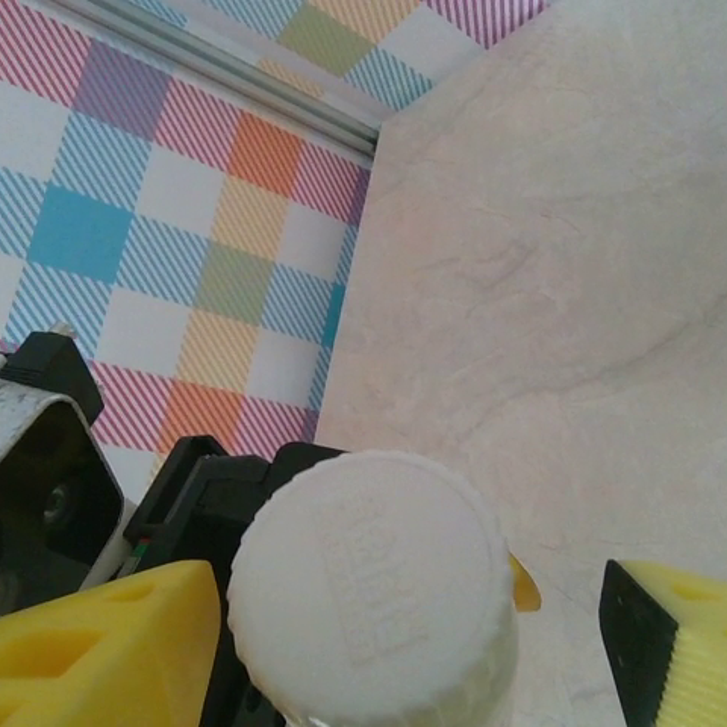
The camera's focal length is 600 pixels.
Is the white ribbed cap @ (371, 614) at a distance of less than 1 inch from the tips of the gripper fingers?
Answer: Yes
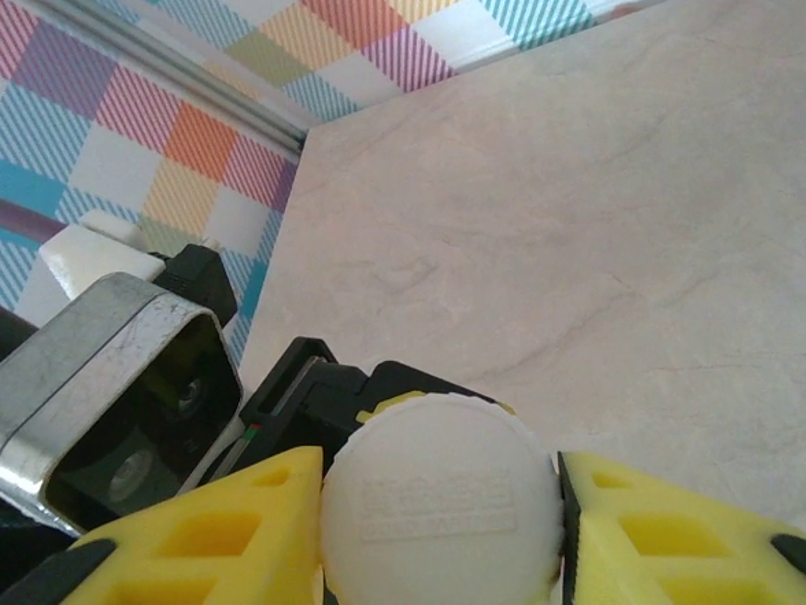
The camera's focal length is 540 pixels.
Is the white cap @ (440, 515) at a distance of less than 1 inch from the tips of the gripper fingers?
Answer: Yes
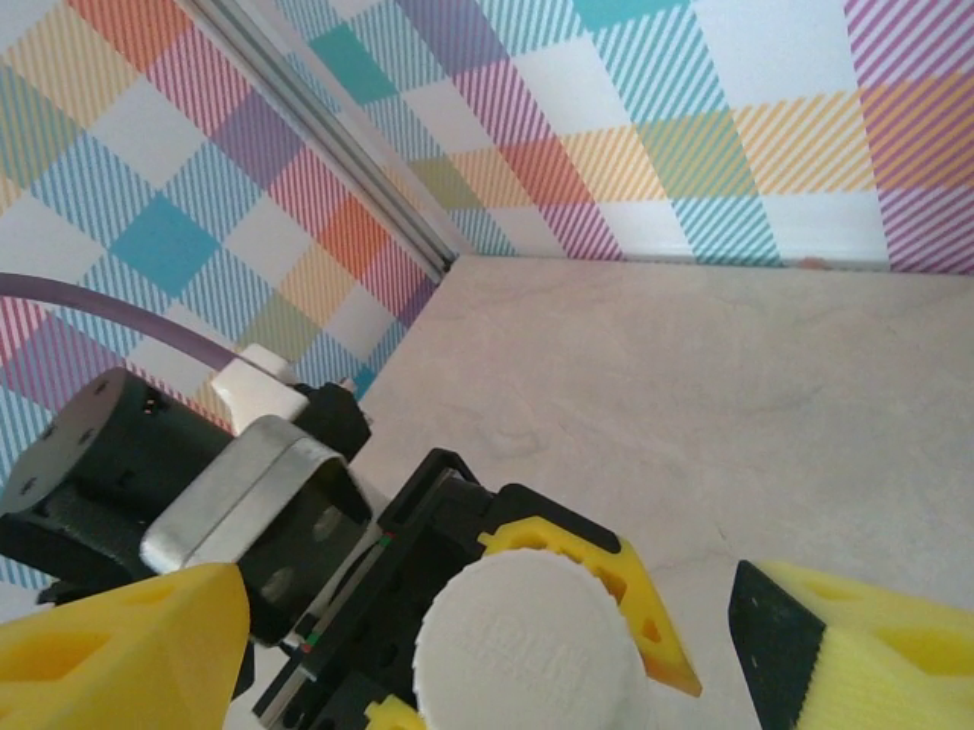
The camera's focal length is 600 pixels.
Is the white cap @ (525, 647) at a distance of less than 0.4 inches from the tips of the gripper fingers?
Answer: No
